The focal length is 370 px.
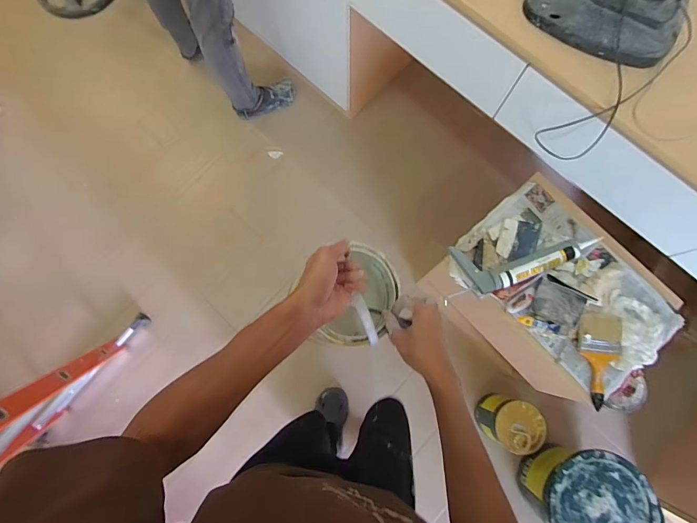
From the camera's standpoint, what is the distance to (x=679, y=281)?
45.76 inches

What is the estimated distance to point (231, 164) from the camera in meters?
1.62

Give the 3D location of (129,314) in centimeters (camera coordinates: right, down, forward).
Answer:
(-85.9, 21.0, 146.7)

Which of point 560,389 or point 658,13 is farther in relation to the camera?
point 560,389

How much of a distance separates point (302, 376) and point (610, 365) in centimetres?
96.1

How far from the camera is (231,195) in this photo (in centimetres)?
162.6

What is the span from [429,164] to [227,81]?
869mm

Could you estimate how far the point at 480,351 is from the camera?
1391 mm

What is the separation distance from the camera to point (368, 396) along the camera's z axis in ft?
4.50

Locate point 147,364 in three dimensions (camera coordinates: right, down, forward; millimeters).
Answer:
(-792, 407, 1472)

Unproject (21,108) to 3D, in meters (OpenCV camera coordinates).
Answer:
(-1.355, -0.634, 1.552)

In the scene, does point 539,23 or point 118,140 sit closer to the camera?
point 539,23

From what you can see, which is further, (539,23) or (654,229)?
(654,229)

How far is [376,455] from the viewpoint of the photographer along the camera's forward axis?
756 millimetres

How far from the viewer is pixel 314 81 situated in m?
1.53

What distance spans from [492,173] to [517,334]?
0.62 meters

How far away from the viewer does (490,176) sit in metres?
1.48

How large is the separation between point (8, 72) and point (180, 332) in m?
1.28

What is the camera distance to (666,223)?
86.5 cm

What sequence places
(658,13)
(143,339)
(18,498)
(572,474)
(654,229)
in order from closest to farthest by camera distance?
(18,498) < (658,13) < (654,229) < (572,474) < (143,339)

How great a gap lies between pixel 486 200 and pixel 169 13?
1417 mm

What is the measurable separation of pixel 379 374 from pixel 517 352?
1.628ft

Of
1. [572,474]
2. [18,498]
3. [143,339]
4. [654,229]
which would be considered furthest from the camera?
[143,339]
